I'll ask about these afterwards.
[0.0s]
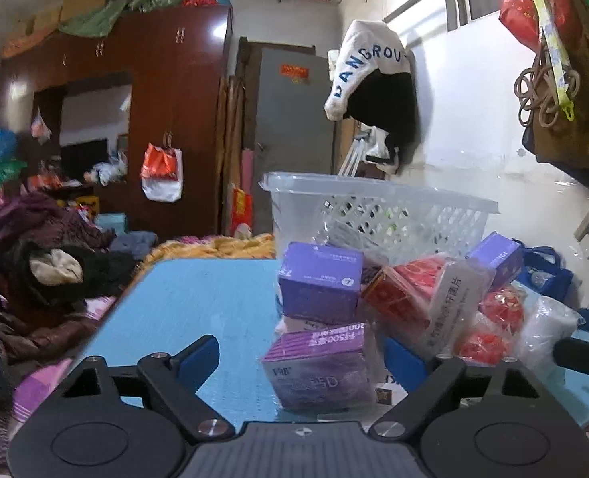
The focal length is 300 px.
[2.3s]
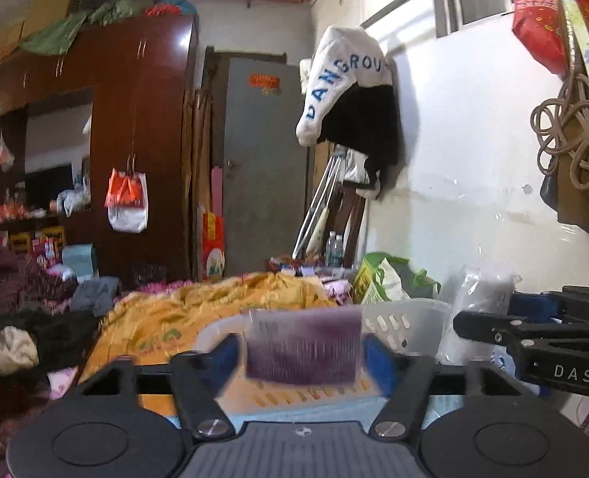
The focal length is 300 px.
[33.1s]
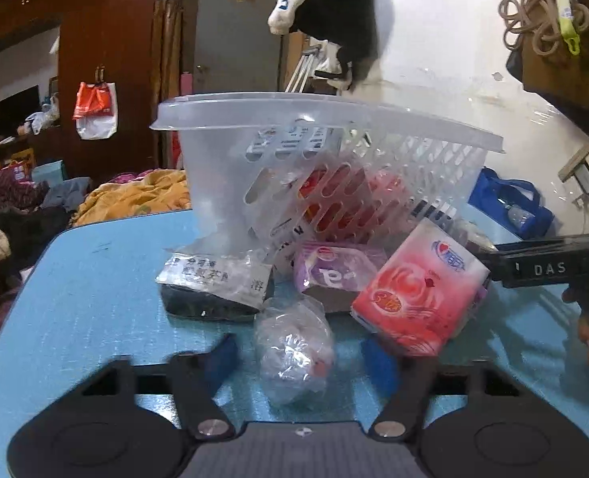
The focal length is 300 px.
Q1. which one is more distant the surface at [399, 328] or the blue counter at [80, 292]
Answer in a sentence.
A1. For the surface at [399, 328] versus the blue counter at [80, 292], the deeper object is the blue counter at [80, 292].

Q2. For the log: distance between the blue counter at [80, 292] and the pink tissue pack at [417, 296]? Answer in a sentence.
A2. The segment joining the blue counter at [80, 292] and the pink tissue pack at [417, 296] has a length of 23.8 cm.

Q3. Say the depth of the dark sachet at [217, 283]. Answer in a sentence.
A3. The scene depth at the dark sachet at [217, 283] is 17.3 cm.

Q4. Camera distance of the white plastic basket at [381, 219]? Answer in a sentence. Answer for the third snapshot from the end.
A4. The camera sees the white plastic basket at [381, 219] at a depth of 28.6 cm.

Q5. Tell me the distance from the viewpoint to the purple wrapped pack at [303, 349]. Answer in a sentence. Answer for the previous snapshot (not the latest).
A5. The scene depth at the purple wrapped pack at [303, 349] is 13.0 cm.

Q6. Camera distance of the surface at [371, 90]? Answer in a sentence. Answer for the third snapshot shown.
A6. The scene depth at the surface at [371, 90] is 121.7 cm.

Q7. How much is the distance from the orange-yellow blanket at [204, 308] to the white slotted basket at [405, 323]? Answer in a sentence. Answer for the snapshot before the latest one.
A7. Measured in 3D, the distance from the orange-yellow blanket at [204, 308] to the white slotted basket at [405, 323] is 85.2 cm.

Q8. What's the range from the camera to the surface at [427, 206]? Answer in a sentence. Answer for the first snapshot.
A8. From the lens, the surface at [427, 206] is about 28.6 cm away.

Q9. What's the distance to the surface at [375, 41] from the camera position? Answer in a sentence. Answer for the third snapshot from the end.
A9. The distance from the camera to the surface at [375, 41] comes out to 124.2 cm.

